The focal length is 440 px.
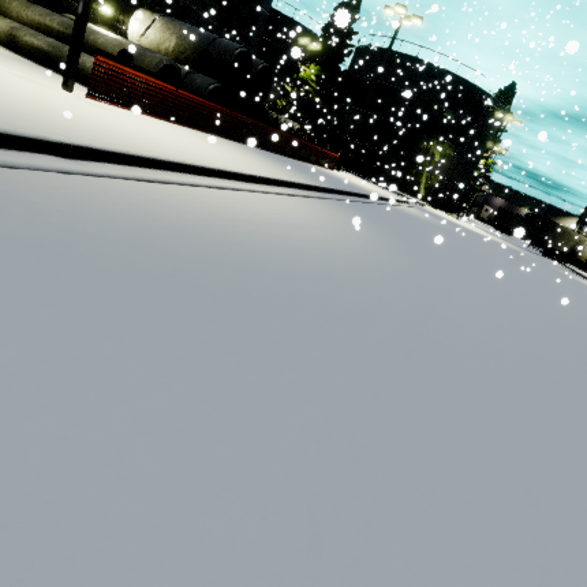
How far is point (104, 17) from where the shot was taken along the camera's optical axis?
790 inches

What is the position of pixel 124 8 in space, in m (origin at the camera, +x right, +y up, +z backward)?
(-7.77, 13.16, -20.67)

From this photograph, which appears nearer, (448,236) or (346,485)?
(346,485)

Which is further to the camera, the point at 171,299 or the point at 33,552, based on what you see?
the point at 171,299

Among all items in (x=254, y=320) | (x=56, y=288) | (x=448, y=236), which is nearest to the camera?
(x=56, y=288)

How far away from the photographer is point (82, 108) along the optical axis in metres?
8.63

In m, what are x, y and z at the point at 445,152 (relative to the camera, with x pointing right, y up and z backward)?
(15.84, 14.64, -44.88)

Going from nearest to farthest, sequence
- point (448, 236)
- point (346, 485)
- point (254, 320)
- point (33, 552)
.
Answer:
point (33, 552)
point (346, 485)
point (254, 320)
point (448, 236)

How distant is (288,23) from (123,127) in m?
48.9

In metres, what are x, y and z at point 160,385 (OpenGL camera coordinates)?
(-0.69, -0.48, -2.31)

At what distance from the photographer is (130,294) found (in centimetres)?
311

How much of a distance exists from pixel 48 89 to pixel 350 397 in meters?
9.62

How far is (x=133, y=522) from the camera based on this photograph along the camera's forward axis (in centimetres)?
157

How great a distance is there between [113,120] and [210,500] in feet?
28.9

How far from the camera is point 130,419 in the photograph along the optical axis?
2009mm

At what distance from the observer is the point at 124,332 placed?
263cm

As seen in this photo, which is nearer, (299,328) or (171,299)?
(171,299)

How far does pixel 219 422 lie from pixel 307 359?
115 cm

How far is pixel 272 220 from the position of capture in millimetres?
7395

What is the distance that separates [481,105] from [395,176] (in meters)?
10.4

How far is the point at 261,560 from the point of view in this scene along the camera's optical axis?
1606 mm

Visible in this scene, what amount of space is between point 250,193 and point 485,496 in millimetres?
7573

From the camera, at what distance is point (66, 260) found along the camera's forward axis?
3197 millimetres
